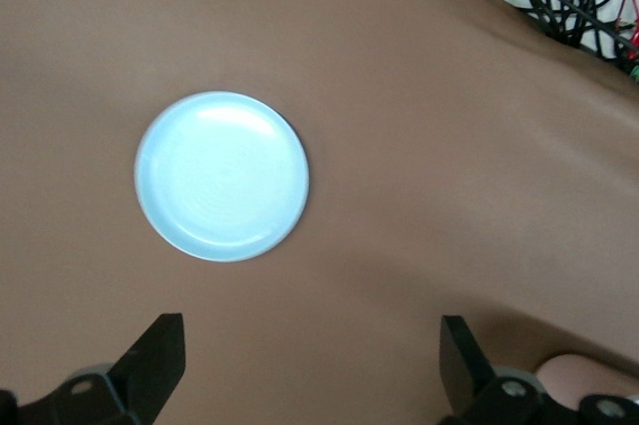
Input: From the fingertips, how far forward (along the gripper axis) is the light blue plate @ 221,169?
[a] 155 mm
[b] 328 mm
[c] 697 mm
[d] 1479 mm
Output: b
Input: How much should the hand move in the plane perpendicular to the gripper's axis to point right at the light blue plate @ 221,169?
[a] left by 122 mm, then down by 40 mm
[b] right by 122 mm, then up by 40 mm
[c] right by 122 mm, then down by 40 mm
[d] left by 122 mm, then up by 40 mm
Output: d
